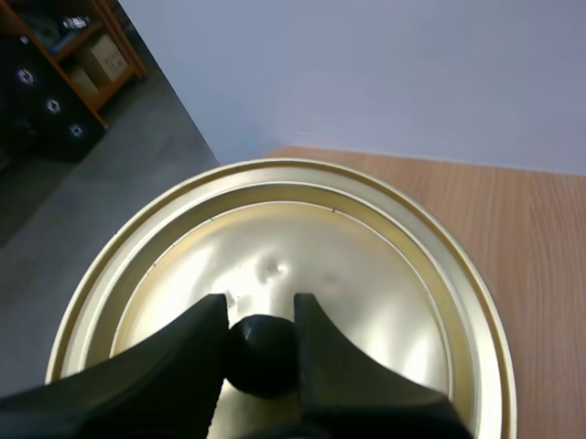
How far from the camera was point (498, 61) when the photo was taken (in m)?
0.31

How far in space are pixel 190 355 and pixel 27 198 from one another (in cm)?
228.6

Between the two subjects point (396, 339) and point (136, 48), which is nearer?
point (396, 339)

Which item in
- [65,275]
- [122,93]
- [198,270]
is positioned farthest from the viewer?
[122,93]

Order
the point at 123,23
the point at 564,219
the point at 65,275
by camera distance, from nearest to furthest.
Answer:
the point at 564,219
the point at 65,275
the point at 123,23

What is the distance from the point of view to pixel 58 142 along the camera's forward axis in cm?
190.6

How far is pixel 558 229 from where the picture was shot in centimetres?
33.5

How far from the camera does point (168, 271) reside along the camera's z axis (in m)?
0.17

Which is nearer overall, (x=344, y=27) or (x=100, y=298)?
(x=100, y=298)

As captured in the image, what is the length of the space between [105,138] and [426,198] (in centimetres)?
210.5

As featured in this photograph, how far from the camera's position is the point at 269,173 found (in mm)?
172

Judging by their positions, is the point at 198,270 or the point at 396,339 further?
the point at 198,270

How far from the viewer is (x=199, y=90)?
47.1 centimetres

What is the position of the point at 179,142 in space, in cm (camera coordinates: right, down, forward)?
(-61.6, -39.4, 183.0)

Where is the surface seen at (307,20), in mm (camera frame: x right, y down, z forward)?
(7, -188, 336)

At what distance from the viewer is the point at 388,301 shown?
0.480 ft

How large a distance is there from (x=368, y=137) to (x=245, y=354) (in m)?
0.37

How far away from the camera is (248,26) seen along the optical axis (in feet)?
1.19

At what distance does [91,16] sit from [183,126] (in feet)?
2.84

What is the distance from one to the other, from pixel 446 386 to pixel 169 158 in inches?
71.50

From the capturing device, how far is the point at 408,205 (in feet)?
0.51

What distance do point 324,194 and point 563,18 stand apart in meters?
0.25

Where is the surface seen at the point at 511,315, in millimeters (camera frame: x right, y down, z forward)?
(180, 83, 299)
